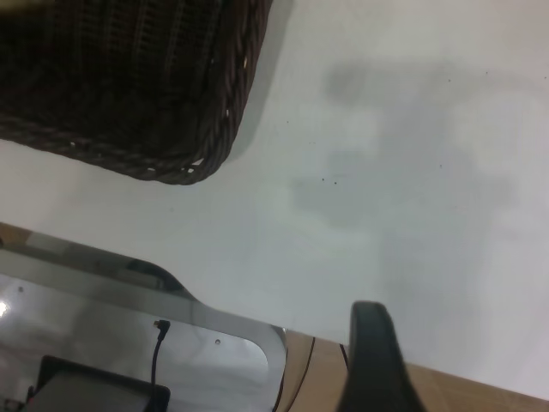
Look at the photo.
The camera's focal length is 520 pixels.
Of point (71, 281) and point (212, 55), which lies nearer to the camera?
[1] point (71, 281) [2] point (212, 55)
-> [2]
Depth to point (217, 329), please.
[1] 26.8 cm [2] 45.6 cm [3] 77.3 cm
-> [3]
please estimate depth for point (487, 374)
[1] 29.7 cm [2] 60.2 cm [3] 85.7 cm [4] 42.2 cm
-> [4]
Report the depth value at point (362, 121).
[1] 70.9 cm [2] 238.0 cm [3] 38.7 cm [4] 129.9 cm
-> [3]
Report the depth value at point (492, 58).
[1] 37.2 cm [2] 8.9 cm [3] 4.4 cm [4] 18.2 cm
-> [1]
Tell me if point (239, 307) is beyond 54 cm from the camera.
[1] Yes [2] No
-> [2]
